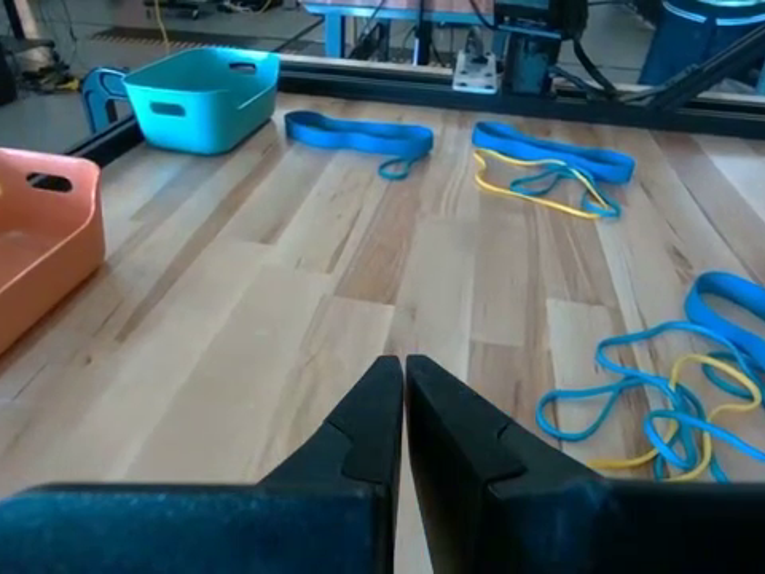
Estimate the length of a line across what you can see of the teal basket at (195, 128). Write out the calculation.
True size ≈ 13.6 cm
Edge pixels: (129, 101), (273, 101)
Size in pixels = 273 - 129 = 144 px
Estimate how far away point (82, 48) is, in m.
3.952
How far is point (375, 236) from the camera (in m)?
0.364
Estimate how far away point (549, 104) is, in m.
0.570
